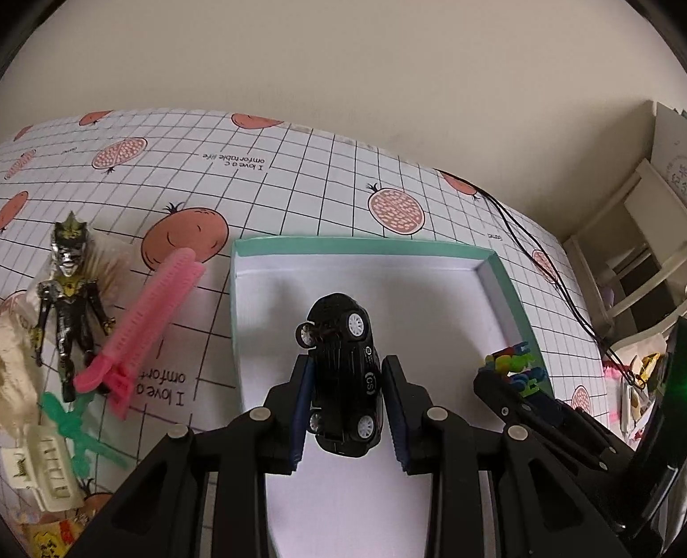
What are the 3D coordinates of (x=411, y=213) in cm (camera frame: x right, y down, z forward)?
(7.1, -6.8, 27.2)

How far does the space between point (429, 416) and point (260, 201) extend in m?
0.206

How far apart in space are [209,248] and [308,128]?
8.76 inches

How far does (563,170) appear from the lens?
1.151 feet

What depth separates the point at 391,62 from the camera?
0.276m

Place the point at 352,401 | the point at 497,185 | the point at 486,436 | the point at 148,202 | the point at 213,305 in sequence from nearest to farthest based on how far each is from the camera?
the point at 486,436, the point at 352,401, the point at 213,305, the point at 148,202, the point at 497,185

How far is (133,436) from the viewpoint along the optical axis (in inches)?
3.90

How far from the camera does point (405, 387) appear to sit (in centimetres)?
8.9

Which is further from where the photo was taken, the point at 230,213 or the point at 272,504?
the point at 230,213

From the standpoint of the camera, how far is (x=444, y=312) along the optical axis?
0.685 ft

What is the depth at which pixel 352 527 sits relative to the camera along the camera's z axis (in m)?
0.107

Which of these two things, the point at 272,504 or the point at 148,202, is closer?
the point at 272,504

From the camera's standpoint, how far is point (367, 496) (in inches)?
4.72

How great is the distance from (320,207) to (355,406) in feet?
0.588

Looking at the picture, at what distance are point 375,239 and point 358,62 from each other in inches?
10.90

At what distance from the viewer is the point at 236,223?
0.654 feet

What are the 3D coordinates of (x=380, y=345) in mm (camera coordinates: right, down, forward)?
(25, 44, 177)

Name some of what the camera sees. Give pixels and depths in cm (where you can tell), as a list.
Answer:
- pink hair clip [146, 325]: 11.4 cm
- black cable [547, 268]
- cream clip [44, 472]
- black toy car [343, 374]: 10.5 cm
